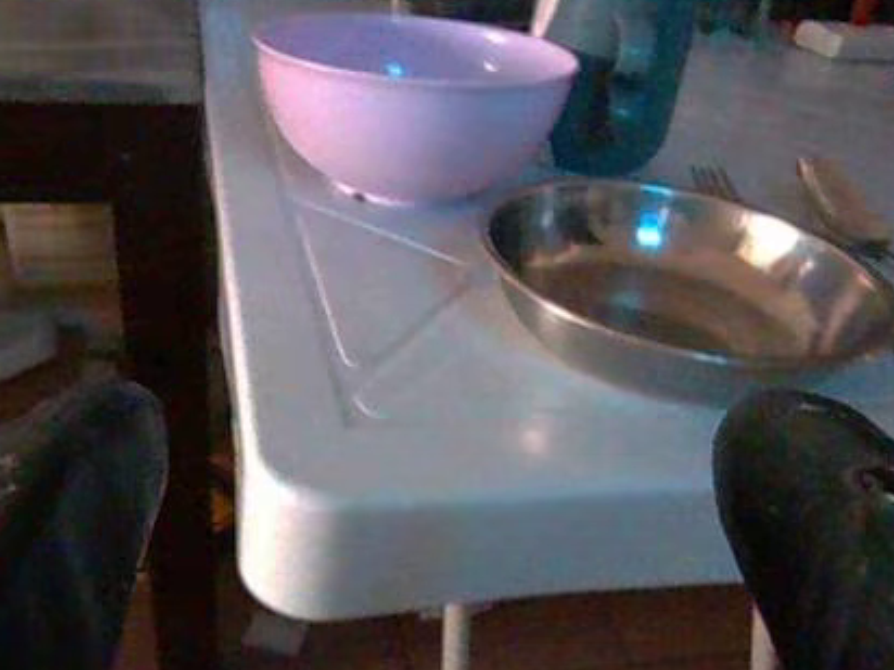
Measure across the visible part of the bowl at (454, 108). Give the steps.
Physical size ≈ 12.6 cm
Opposite edges: (267, 108), (560, 108)
Size in pixels = 560 - 267 = 293 px
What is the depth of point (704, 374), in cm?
26.3
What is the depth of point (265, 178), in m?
0.42
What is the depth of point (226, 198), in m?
0.40
